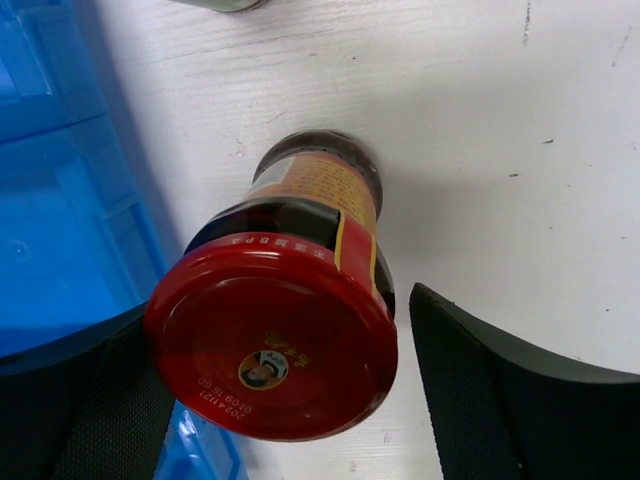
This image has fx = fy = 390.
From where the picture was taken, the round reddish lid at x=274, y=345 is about 0.10 m away.
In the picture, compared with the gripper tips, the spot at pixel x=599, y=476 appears lower.
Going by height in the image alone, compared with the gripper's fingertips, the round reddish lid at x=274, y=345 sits lower.
